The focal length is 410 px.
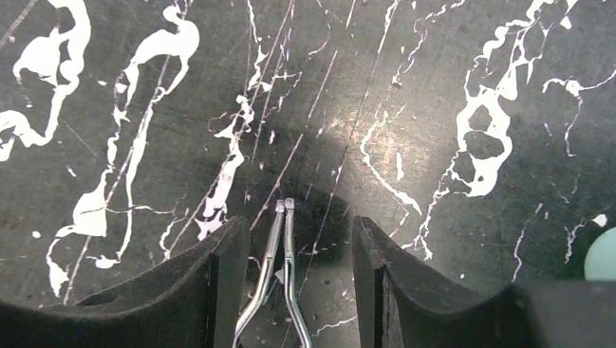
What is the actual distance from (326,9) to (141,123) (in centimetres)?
8.3

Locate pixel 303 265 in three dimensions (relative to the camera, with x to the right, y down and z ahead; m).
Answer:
(-0.002, 0.038, 0.169)

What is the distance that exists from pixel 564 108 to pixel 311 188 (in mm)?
108

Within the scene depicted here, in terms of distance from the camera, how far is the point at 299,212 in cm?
16.6

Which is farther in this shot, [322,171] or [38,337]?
[322,171]

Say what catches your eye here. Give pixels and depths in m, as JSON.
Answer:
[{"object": "forceps", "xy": [289, 228], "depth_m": 0.167}, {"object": "table", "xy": [505, 30], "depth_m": 0.159}]

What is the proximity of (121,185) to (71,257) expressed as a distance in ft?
0.118

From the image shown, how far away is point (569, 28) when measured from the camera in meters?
0.159

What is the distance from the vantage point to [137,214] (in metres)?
0.164

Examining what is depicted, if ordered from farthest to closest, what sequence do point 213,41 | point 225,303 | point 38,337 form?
1. point 213,41
2. point 225,303
3. point 38,337

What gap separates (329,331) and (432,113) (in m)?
0.100

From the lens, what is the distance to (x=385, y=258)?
97 mm

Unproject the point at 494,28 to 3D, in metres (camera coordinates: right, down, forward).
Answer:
(0.073, -0.057, 0.159)

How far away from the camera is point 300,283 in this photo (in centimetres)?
17.0

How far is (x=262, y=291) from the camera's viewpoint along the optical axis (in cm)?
16.9

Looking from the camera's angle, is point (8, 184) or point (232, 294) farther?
point (8, 184)

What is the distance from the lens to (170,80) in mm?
158

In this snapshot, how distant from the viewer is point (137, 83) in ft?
0.518
